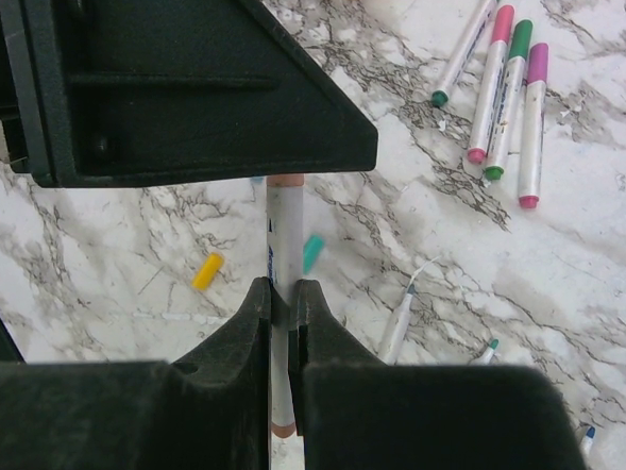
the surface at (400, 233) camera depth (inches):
12.5
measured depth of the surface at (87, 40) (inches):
3.7
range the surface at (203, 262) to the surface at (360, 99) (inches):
7.3
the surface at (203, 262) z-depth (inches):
13.5
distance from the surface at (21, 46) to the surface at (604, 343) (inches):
13.3
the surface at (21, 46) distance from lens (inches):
3.2
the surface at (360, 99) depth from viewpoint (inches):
13.3
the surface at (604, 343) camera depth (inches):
11.0
